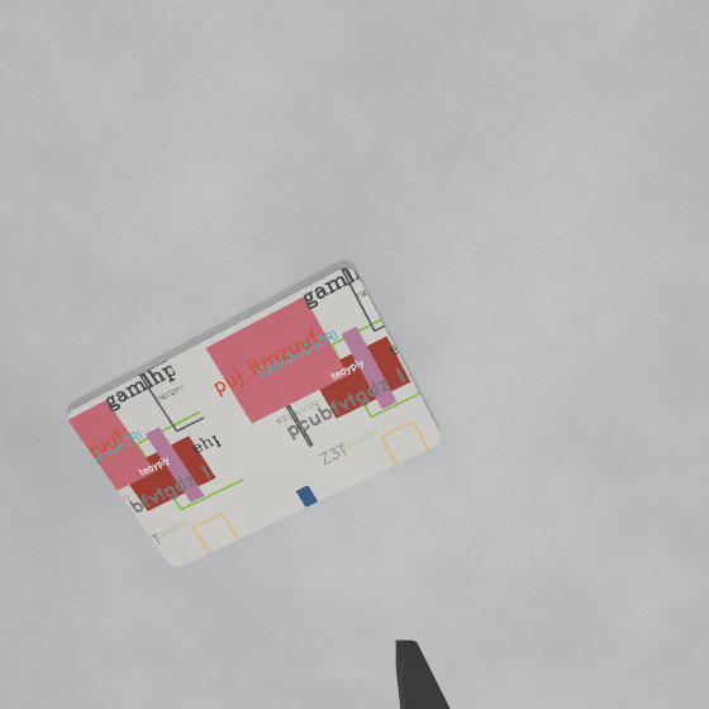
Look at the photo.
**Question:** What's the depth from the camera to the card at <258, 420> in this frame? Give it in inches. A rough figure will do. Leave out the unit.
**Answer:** 6

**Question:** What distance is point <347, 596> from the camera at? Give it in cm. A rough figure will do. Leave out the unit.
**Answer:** 18

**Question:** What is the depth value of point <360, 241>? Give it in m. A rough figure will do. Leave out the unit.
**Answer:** 0.15

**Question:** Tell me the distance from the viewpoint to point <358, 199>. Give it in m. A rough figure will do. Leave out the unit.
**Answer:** 0.15

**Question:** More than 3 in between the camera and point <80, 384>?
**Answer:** Yes.

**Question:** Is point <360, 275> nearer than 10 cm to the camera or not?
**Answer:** No.

